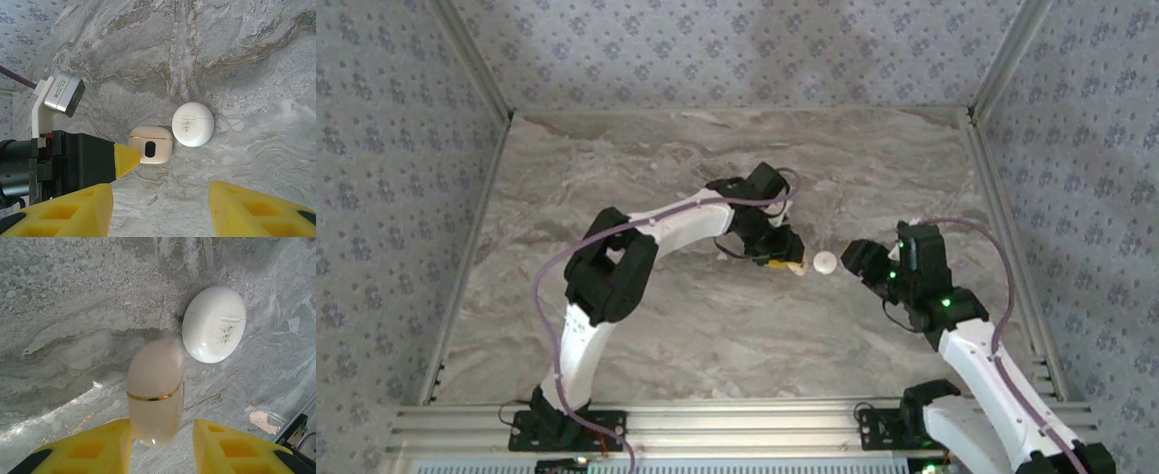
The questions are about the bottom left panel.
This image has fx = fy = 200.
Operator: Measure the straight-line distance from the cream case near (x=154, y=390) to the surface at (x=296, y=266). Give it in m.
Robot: 0.202
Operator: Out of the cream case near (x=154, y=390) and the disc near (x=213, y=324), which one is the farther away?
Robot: disc
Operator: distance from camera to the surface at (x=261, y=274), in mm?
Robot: 161
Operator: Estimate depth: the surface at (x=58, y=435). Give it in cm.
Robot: 10.4
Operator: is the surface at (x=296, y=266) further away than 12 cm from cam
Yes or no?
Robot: yes
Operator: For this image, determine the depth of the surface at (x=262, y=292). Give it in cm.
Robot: 17.0
